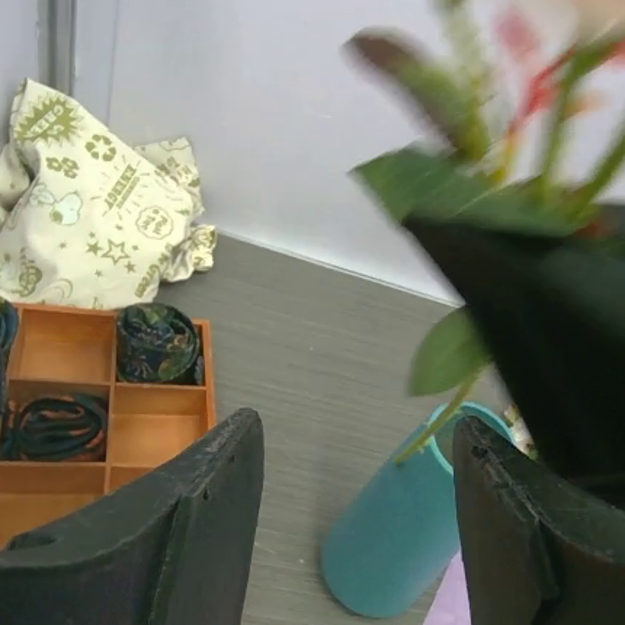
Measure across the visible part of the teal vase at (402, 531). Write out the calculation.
Actual size ≈ 8.7 cm
Opposite edges: (357, 494), (445, 568)
Size in pixels = √((445 − 357)² + (568 − 494)²) = 115 px
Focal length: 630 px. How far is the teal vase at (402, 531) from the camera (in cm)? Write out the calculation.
Distance from the camera = focal length × actual size ÷ size in pixels = 630 × 8.7 ÷ 115 = 47.7 cm
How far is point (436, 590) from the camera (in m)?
0.582
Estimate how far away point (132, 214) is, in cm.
65.4
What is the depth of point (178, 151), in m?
0.753
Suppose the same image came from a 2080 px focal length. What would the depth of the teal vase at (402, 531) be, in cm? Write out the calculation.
Distance from the camera = focal length × actual size ÷ size in pixels = 2080 × 8.7 ÷ 115 = 157.4 cm
